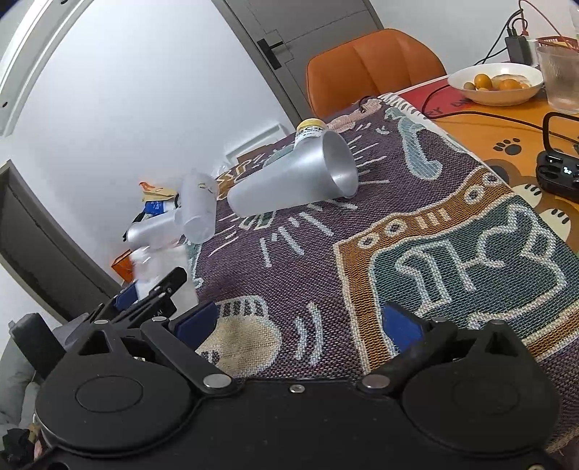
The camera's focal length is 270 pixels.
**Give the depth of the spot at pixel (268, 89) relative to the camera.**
1.59 m

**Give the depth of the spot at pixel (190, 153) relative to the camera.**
1.84 m

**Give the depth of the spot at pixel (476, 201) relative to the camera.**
0.21 m

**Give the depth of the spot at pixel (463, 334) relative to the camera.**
0.08 m

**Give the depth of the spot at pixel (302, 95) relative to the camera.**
1.61 m

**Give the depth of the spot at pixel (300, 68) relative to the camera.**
1.50 m

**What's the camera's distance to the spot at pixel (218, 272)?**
0.36 m

